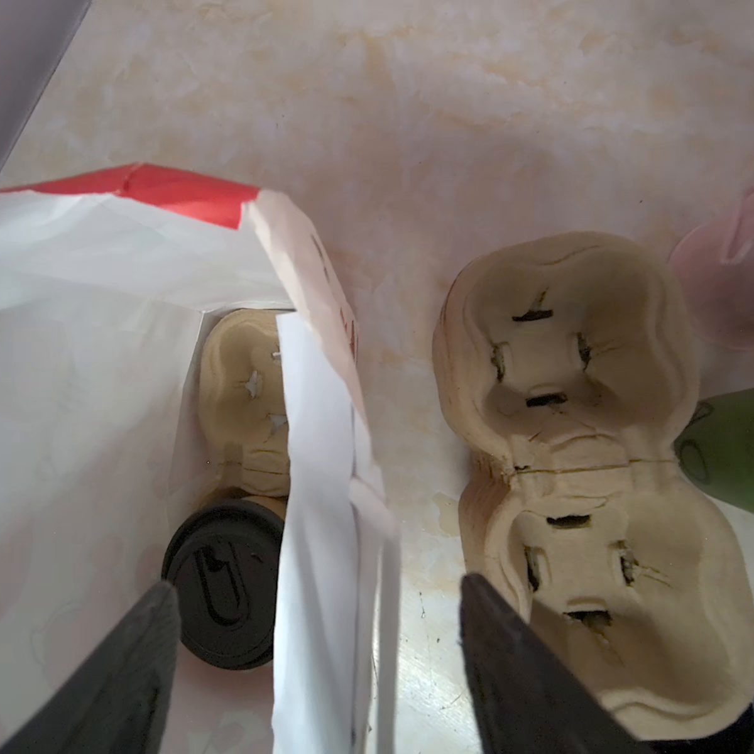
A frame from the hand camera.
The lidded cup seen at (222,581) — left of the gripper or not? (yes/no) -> yes
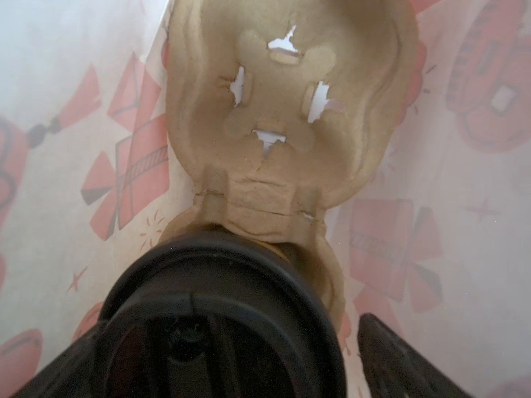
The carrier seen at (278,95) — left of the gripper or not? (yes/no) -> no
